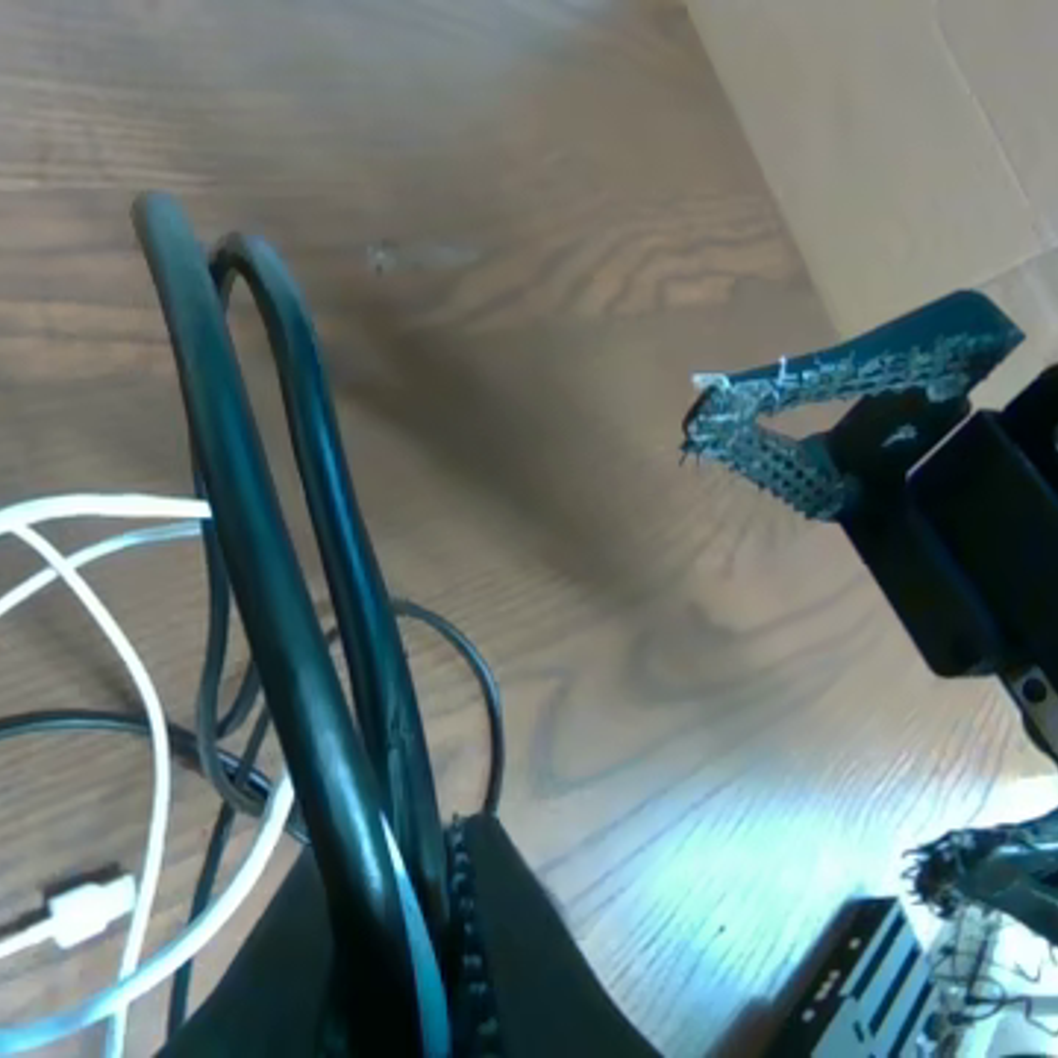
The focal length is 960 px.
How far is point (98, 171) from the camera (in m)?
0.376
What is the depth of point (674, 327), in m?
0.647
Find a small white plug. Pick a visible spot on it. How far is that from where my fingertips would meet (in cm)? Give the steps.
Where the fingertips would meet: pixel (402, 868), depth ≈ 9.5 cm
Small white plug: pixel (101, 900), depth ≈ 28.7 cm
Ahead = object depth - fingertip depth = 28.7 - 9.5 = 19.2 cm
Right of the fingertips ≈ -9.3 cm
Down from the fingertips ≈ 7.8 cm
Total distance = √(ahead² + right² + down²) = √(19.2² + (-9.3)² + 7.8²) = 22.7 cm
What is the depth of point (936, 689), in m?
0.744
